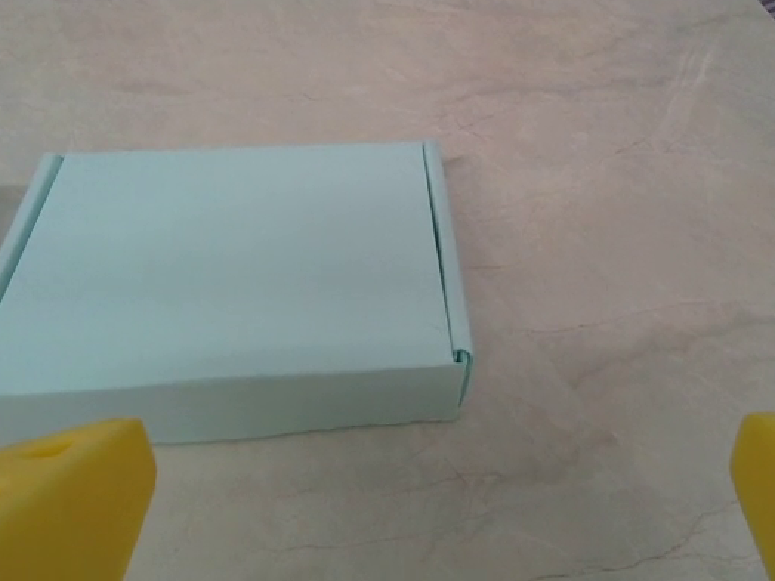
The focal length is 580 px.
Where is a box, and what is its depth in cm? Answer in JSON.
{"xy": [259, 291], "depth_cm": 18.8}
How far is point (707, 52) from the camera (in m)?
0.376
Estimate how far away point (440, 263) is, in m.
0.202
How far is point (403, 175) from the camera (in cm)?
22.7
